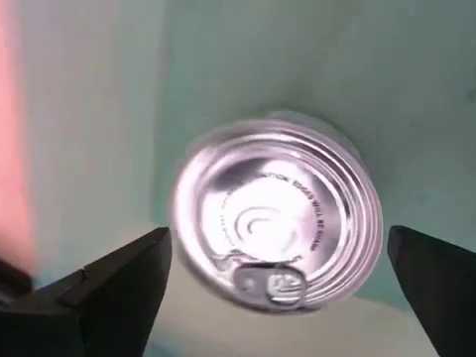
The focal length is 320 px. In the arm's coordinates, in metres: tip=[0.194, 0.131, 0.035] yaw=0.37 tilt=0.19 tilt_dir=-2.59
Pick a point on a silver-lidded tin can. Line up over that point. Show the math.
Silver-lidded tin can: at (304, 261)
Where the gripper would land: (292, 185)
Gap right in the image ≈ 0.008 m
Gap up in the image ≈ -0.018 m
Image right, in the arm's axes = (cos(yaw), sin(yaw)) = (cos(0.37), sin(0.37)) = (0.932, 0.362)
Image up, in the arm's axes = (-sin(yaw), cos(yaw)) = (-0.362, 0.932)
Move = gap right × image right + gap up × image up = 0.008 × (0.932, 0.362) + (-0.018) × (-0.362, 0.932) = (0.014, -0.014) m
New position = tip + move = (0.194, 0.131) + (0.014, -0.014) = (0.208, 0.117) m
Length of the move = √(0.014² + (-0.014)²) = 0.01980 m
Already lined up (within 0.02 m)? 0.01980 < 0.02, so yes
